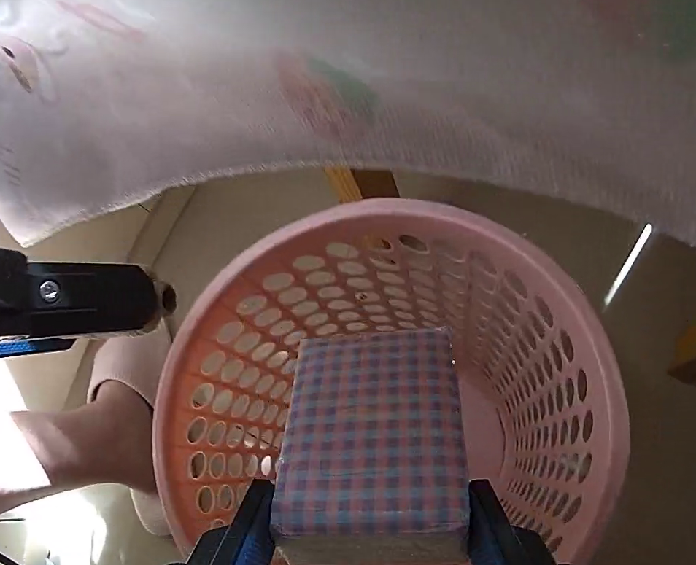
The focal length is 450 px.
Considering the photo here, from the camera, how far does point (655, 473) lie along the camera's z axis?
12.19 inches

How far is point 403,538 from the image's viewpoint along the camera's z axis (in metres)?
0.10

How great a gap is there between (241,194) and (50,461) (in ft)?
1.27

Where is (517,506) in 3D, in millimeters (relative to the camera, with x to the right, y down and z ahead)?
(121, 155, 272)

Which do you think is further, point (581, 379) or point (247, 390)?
point (247, 390)

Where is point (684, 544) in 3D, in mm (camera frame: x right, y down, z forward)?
(315, 225, 274)

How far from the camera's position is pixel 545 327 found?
0.745 ft

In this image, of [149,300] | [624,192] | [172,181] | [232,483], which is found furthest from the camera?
[232,483]

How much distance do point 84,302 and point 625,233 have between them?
1.509ft

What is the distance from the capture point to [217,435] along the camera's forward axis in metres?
0.27

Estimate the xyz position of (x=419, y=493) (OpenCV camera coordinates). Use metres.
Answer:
(0.018, 0.053, 0.103)

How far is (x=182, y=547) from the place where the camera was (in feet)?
0.65

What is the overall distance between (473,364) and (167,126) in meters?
0.32

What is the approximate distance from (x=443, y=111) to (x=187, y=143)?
9.0cm

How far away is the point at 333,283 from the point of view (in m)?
0.29

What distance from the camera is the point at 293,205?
533 millimetres

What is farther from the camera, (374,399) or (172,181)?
(172,181)

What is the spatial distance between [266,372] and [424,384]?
0.653 feet

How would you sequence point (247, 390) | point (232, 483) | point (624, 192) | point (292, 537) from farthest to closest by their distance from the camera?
point (247, 390)
point (232, 483)
point (292, 537)
point (624, 192)

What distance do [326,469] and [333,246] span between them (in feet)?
0.54

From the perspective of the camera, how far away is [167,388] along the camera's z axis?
23.6cm

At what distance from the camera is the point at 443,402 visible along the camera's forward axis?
124 millimetres

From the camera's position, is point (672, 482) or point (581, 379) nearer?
point (581, 379)
